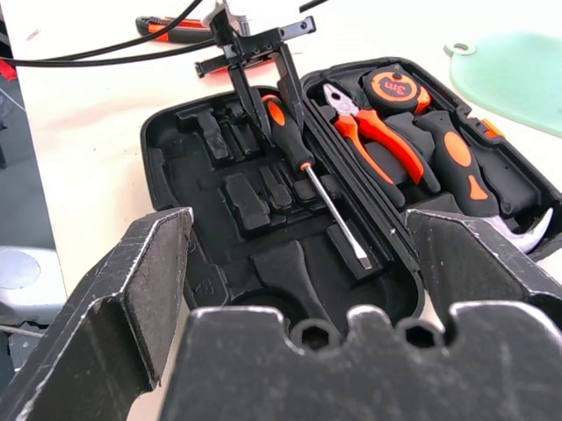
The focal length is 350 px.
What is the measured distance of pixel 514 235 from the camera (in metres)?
0.249

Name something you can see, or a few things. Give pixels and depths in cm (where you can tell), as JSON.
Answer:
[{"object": "utility knife", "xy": [178, 29]}, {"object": "tape measure", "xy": [392, 88], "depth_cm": 33.8}]

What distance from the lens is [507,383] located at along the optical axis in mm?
42

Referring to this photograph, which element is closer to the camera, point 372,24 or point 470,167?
point 470,167

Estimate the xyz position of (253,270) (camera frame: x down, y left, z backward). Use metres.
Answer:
(0.043, 0.017, -0.237)

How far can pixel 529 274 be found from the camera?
61 millimetres

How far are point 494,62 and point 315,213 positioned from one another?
0.339m

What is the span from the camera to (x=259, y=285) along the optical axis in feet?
0.754

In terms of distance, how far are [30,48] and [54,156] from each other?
19.3 centimetres

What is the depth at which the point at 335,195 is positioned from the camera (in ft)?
0.869

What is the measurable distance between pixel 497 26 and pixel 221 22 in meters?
0.427

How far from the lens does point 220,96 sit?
0.317 meters

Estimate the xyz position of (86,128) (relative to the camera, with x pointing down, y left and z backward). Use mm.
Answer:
(-77, 186, -336)

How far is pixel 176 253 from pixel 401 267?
0.593 ft

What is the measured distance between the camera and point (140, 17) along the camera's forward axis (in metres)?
0.459

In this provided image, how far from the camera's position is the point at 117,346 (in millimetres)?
60

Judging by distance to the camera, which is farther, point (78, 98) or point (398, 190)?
point (78, 98)
